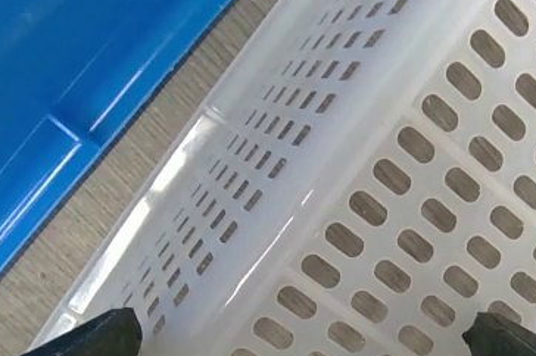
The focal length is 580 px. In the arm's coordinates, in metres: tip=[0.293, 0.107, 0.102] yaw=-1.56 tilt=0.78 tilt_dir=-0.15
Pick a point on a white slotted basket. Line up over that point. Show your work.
White slotted basket: at (507, 105)
Spot straight below the gripper: (303, 324)
Offset right in the picture ≈ 0.043 m
Offset up in the picture ≈ 0.054 m
Picture right, in the arm's axes = (cos(yaw), sin(yaw)) = (cos(-1.56), sin(-1.56)) = (0.011, -1.000)
Picture up, in the arm's axes = (-sin(yaw), cos(yaw)) = (1.000, 0.011)
Move = offset right × picture right + offset up × picture up = 0.043 × (0.011, -1.000) + 0.054 × (1.000, 0.011) = (0.054, -0.042) m
Target = tip + move = (0.293, 0.107) + (0.054, -0.042) = (0.347, 0.065) m
Length of the move = √(0.054² + (-0.042)²) = 0.068 m
Lined up before the move (within 0.02 m)? 0.068 ≥ 0.02, so no
